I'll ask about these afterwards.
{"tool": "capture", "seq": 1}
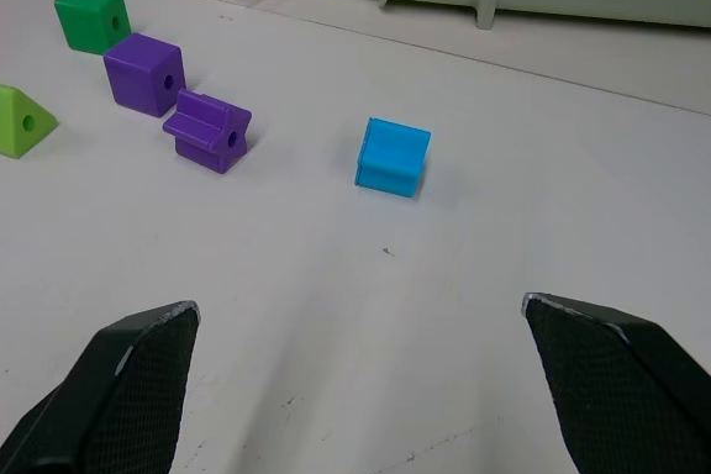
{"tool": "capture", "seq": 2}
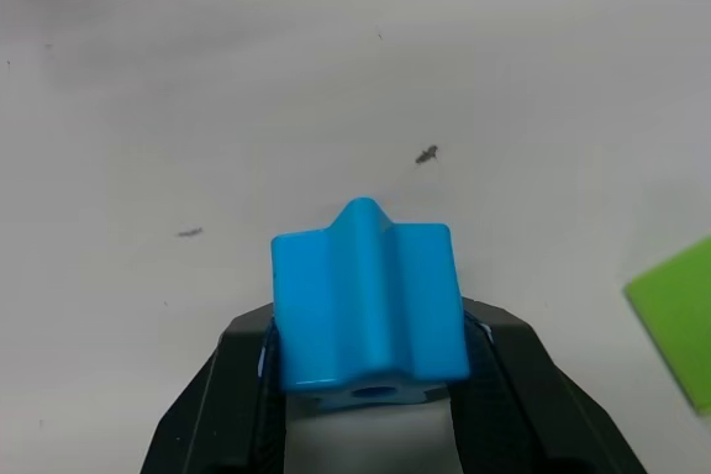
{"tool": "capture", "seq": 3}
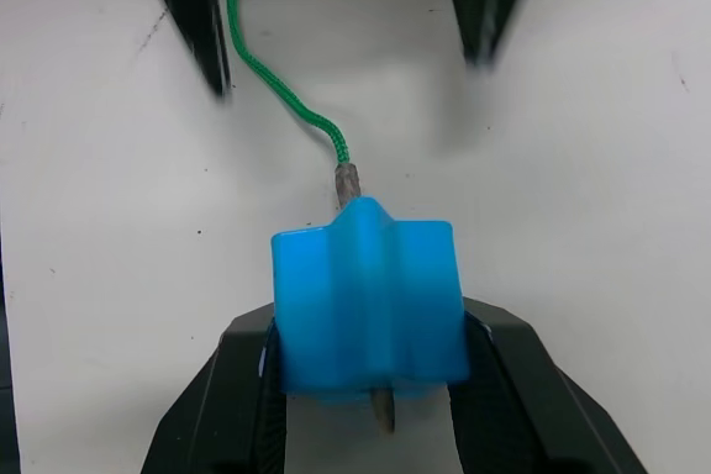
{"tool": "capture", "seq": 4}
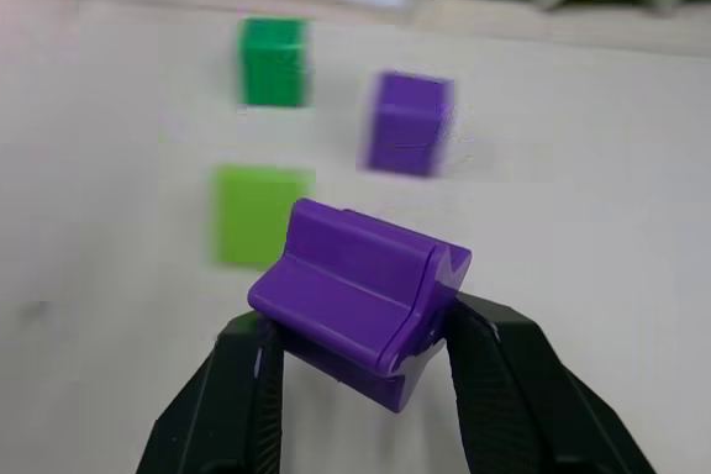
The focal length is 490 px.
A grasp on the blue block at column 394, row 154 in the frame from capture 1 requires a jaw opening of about 1.1 inches.
